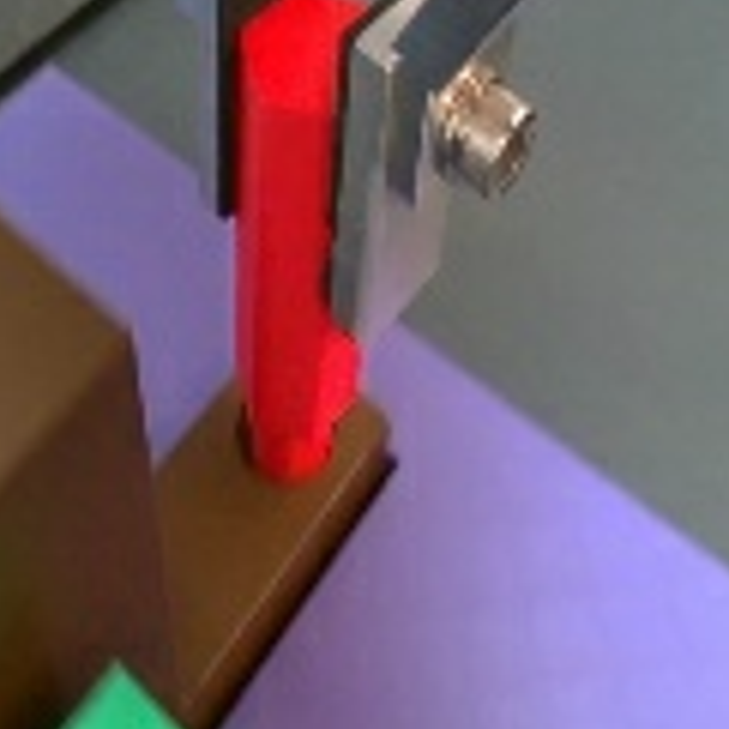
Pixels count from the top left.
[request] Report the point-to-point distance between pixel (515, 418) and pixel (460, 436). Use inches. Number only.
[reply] 0.5
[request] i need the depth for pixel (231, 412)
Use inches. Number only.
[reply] 7.3
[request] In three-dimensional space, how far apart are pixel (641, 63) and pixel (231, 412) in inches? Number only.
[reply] 9.2
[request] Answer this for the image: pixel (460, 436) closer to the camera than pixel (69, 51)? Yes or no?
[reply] Yes
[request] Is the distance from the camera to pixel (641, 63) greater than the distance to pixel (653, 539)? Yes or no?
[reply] Yes
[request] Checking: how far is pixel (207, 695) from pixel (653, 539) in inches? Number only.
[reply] 3.5
